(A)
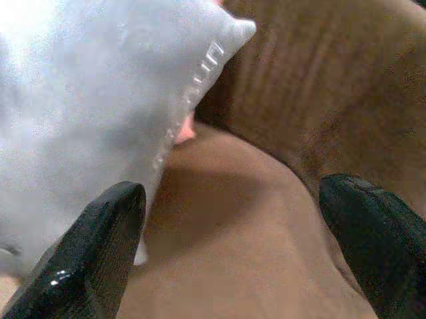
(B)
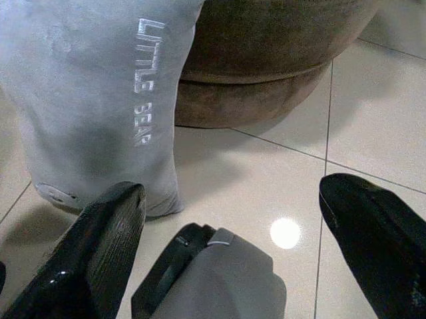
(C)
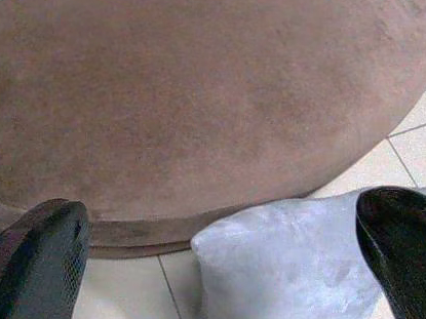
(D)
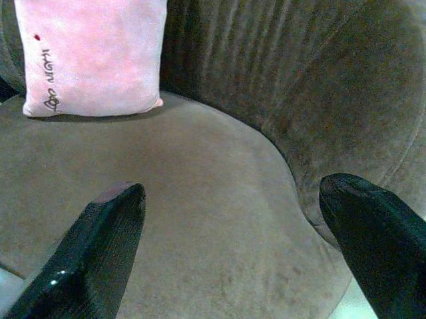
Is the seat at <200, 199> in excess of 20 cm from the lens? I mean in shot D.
Yes
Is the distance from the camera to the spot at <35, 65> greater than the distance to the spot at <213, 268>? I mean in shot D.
Yes
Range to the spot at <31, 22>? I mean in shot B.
Somewhere near 25.5 cm.
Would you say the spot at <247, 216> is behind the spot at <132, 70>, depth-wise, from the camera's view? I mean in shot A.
Yes
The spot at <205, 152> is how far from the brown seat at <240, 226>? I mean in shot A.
It's about 19.1 cm.
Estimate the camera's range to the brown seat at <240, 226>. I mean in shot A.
Roughly 48.6 cm.
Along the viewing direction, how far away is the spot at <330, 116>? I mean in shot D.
The camera is 46.1 cm from the spot at <330, 116>.
